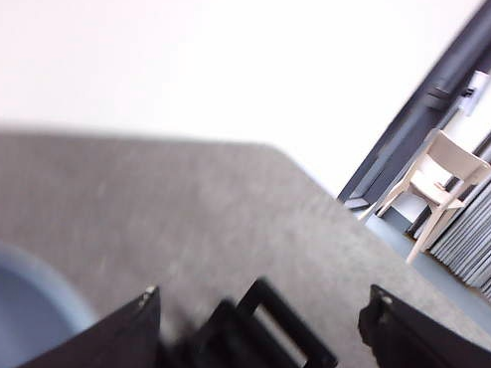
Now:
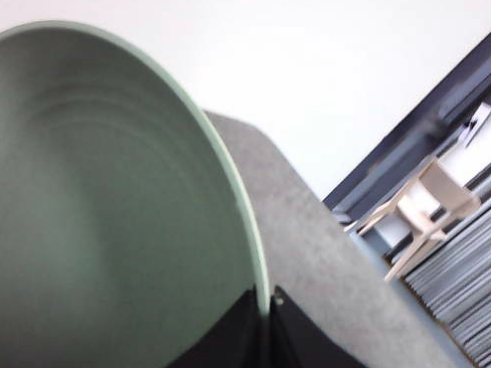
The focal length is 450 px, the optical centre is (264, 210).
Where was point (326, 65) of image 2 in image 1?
[325, 79]
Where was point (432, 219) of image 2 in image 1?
[447, 189]
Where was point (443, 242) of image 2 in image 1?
[461, 209]
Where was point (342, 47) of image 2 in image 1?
[337, 61]
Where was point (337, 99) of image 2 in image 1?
[339, 105]
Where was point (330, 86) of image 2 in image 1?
[331, 95]
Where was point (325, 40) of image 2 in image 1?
[321, 59]
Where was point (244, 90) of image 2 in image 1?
[257, 117]
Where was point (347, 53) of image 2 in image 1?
[342, 65]
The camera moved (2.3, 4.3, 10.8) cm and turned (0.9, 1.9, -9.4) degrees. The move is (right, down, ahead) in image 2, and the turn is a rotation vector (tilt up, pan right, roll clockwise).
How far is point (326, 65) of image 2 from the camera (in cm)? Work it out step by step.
In image 1: (325, 79)
Lens distortion: small
Without the rotation = (325, 79) rotated by (-0.9, -1.9, 9.4) degrees = (329, 98)
Shift in y = 98 - 65 = 33 px
Pixels from centre = 98 - 210 = -112 px
Depth = (focal length * move down - pixels from centre * move ahead) / shift = (450 * 4.3 - (-112) * 10.8) / 33 = (1935 - (-1209.6)) / 33 = 3144.6 / 33 = 95.3 cm
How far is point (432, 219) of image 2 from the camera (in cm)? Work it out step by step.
In image 1: (447, 189)
Lens distortion: small
Without the rotation = (447, 189) rotated by (-0.9, -1.9, 9.4) degrees = (430, 225)
Shift in y = 225 - 219 = 6 px, too small to triangulate
Estimated depth: about 272.6 cm
